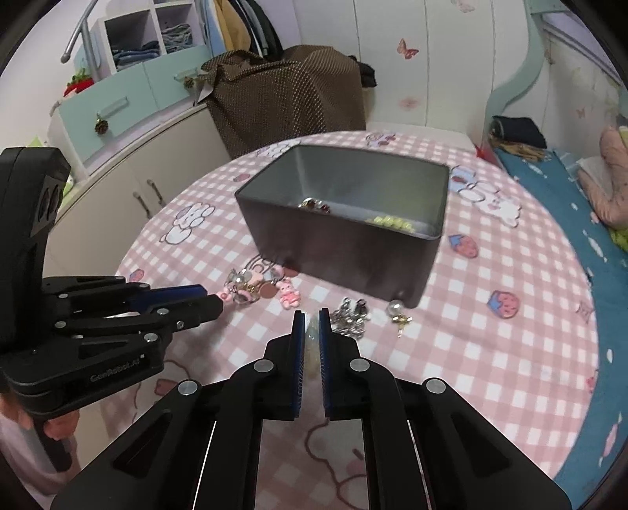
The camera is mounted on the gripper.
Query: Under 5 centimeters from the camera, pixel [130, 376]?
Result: No.
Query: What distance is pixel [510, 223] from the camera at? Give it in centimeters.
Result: Around 19.5 centimeters.
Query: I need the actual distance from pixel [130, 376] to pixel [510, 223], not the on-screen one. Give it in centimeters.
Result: That's roughly 33.0 centimeters.
